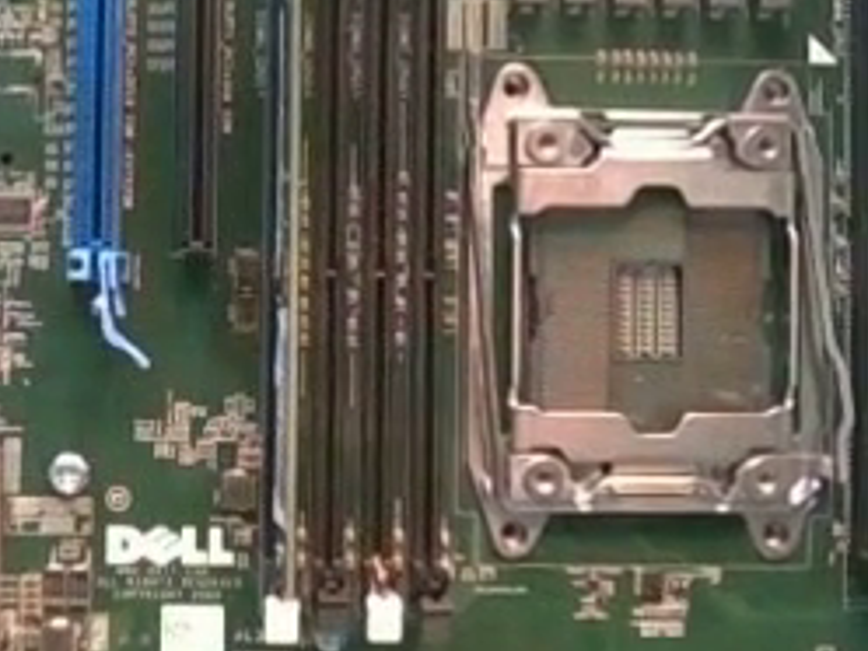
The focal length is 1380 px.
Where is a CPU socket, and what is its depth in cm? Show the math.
Location: (645, 316)
Edges: (652, 113), (652, 512)
Size in the image = 512 - 113 = 399 px
Actual size: about 8.4 cm
Distance from the camera = focal length * actual size / size in the image = 1380 * 8.4 / 399 = 29.1 cm
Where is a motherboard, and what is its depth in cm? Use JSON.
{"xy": [288, 166], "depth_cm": 28.6}
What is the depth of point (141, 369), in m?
0.29
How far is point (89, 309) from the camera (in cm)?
28.9
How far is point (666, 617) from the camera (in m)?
0.29
